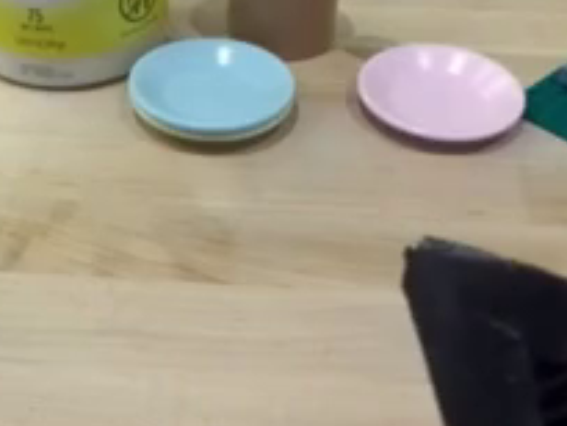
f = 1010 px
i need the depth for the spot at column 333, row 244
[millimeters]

About 426 mm.

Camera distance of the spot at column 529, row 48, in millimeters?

About 555 mm.

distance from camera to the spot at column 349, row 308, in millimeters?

About 399 mm.

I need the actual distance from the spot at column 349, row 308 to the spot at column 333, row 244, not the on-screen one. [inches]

About 1.4 in.

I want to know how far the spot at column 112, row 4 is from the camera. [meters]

About 0.473 m.

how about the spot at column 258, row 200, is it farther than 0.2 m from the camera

Yes.

